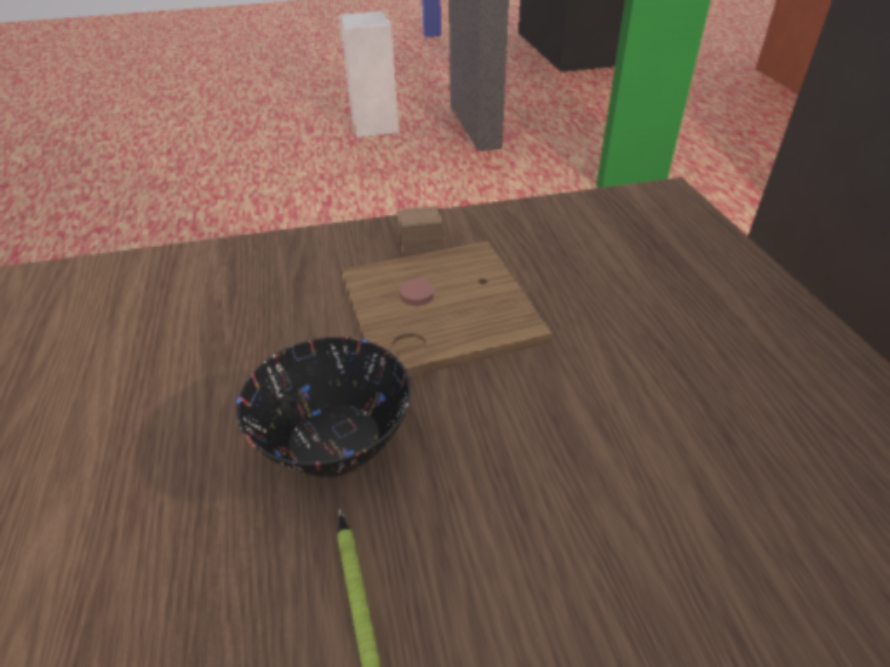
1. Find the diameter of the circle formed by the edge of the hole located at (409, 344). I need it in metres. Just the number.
0.03
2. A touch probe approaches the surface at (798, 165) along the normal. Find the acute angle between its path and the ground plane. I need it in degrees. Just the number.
0
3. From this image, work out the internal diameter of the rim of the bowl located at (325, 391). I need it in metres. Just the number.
0.12
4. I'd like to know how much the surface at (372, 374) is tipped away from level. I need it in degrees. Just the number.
62
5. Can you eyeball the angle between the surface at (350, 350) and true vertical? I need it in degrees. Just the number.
21
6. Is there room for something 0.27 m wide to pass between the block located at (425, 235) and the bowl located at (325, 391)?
nope
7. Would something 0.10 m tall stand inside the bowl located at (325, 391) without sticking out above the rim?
nope
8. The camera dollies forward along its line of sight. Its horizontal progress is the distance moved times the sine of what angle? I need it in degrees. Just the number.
49
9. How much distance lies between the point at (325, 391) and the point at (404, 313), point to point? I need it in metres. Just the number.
0.12
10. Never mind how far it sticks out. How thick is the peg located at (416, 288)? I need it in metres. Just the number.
0.03
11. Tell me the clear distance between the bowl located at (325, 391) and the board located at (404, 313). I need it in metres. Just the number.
0.02
